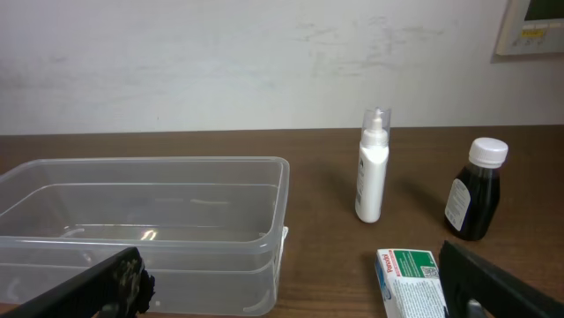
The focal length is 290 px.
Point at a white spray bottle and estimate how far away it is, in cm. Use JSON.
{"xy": [373, 166], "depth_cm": 31.0}
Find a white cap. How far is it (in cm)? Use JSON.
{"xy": [488, 153], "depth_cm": 27.5}
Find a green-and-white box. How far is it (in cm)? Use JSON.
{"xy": [412, 281], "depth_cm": 24.3}
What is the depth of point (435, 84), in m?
0.57
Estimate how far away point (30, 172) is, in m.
0.34
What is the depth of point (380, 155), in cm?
30.7
